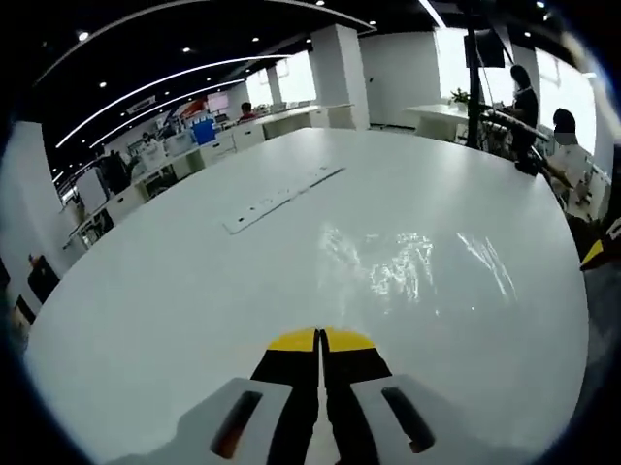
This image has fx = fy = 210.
The surface at <386, 391> and the surface at <281, 186> differ in depth, and the closer of them is the surface at <386, 391>.
The surface at <406, 97> and the surface at <341, 283> differ in depth, and the closer of them is the surface at <341, 283>.
The surface at <479, 173> and the surface at <303, 242> differ in depth, and the closer of them is the surface at <303, 242>.
The depth of the surface at <352, 123> is 3.390m.
Measured in 3D, the distance from the surface at <303, 242> to the surface at <352, 123> is 3.775m.
The surface at <386, 391> and the surface at <479, 173> are 0.542m apart.
